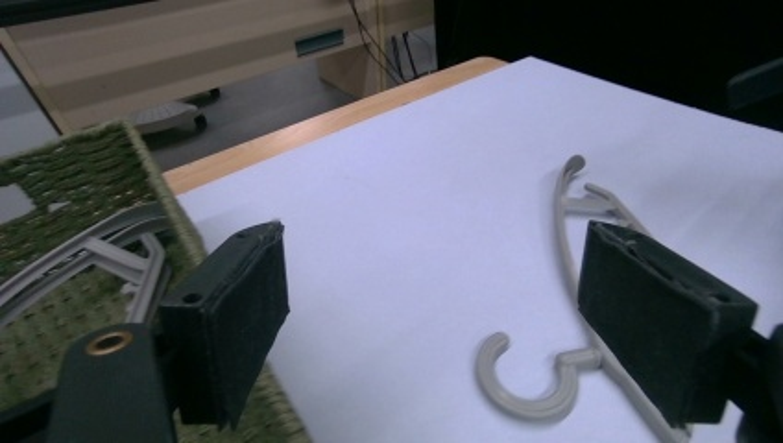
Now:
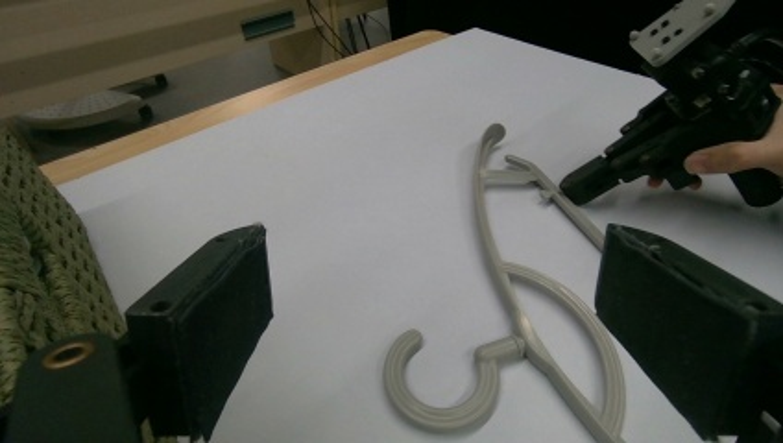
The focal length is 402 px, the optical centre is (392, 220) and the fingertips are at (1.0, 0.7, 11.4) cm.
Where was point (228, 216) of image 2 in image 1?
[323, 232]
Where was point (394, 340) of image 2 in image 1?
[484, 340]
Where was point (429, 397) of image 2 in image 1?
[516, 390]
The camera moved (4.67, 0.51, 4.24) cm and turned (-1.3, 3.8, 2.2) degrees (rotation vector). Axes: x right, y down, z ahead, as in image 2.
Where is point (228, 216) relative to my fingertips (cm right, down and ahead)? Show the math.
In image 1: (323, 232)
Lens distortion: small
Corrected for the turn = (323, 232) rotated by (1.3, -3.8, -2.2) degrees = (296, 226)
Parallax in x = 296 - 228 = 68 px
Pixels from centre = 296 - 392 = -96 px
Depth = (focal length * move right - pixels from centre * move ahead) / parallax = (402 * 4.67 - (-96) * 4.24) / 68 = (1877.34 - (-407.04)) / 68 = 2284.38 / 68 = 33.6 cm
Right of the camera = (x - centre x) * depth / focal length = (228 - 392) * 33.6 / 402 = -13.7 cm
Down from the camera = (y - centre y) * depth / focal length = (216 - 220) * 33.6 / 402 = -0.3 cm
From the fingertips = (right, down, depth) - fingertips = (-13.7, -0.3, 33.6) - (1.0, 0.7, 11.4) = (-14.7, -1.0, 22.2) cm
If I closed now, would that point be between the fingertips? no
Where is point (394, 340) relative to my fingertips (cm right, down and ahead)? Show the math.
In image 1: (484, 340)
Lens distortion: small
Corrected for the turn = (484, 340) rotated by (1.3, -3.8, -2.2) degrees = (460, 326)
Parallax in x = 460 - 394 = 66 px
Pixels from centre = 460 - 392 = 68 px
Depth = (focal length * move right - pixels from centre * move ahead) / parallax = (402 * 4.67 - 68 * 4.24) / 66 = (1877.34 - 288.32) / 66 = 1589.02 / 66 = 24.1 cm
Right of the camera = (x - centre x) * depth / focal length = (394 - 392) * 24.1 / 402 = 0.1 cm
Down from the camera = (y - centre y) * depth / focal length = (340 - 220) * 24.1 / 402 = 7.2 cm
From the fingertips = (right, down, depth) - fingertips = (0.1, 7.2, 24.1) - (1.0, 0.7, 11.4) = (-0.9, 6.5, 12.7) cm
If I closed now, would that point be between the fingertips? no
